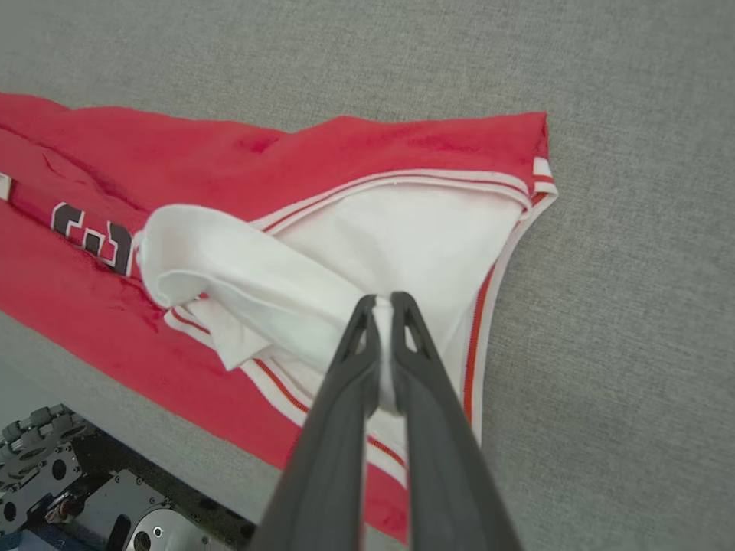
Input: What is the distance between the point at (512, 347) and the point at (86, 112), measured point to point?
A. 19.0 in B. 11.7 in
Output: B. 11.7 in
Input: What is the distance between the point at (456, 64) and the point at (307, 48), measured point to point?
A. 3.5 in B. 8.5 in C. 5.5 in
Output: A. 3.5 in
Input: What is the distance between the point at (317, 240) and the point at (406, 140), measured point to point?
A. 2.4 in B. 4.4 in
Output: A. 2.4 in
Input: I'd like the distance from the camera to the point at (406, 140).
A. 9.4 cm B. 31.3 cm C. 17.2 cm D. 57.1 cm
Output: C. 17.2 cm
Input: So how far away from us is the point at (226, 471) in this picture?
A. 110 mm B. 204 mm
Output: B. 204 mm
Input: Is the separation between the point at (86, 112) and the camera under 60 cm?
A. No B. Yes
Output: B. Yes
